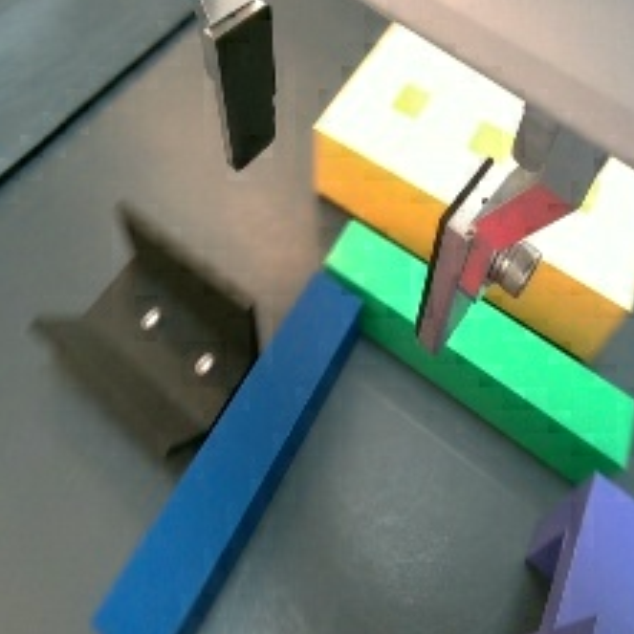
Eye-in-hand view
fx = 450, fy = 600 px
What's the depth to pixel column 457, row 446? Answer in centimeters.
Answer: Close to 29.3 centimeters.
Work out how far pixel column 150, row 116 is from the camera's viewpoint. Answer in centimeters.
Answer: 42.6 centimeters.
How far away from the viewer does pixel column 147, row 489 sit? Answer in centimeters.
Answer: 27.6 centimeters, roughly.
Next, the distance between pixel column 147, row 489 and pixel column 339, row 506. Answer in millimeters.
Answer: About 120 millimeters.
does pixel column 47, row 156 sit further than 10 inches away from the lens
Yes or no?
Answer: yes
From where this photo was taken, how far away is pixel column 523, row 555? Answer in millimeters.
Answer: Around 265 millimeters.
